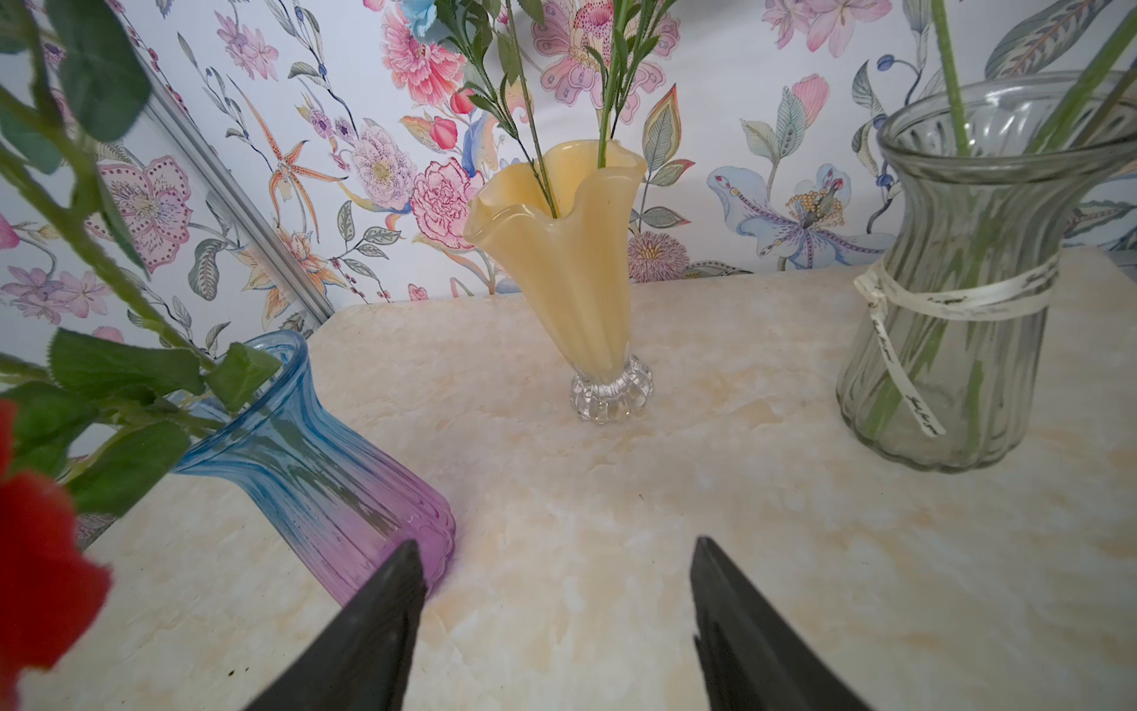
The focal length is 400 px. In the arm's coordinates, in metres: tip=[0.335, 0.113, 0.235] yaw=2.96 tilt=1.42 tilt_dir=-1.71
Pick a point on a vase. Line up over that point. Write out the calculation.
Vase: at (989, 205)
Going straight down, the gripper lands: below the picture
Gap right in the picture ≈ 0.206 m
Gap up in the picture ≈ 0.141 m
Picture right, in the arm's axes = (cos(yaw), sin(yaw)) = (cos(2.96), sin(2.96)) = (-0.984, 0.181)
Picture up, in the arm's axes = (-sin(yaw), cos(yaw)) = (-0.181, -0.984)
Move = gap right · picture right + gap up · picture up = 0.206 · (-0.984, 0.181) + 0.141 · (-0.181, -0.984) = (-0.228, -0.101) m
Target = tip + move = (0.335, 0.113) + (-0.228, -0.101) = (0.107, 0.012) m
Distance to move = √((-0.228)² + (-0.101)²) = 0.249 m
Already lined up (within 0.02 m)? 0.249 ≥ 0.02, so no
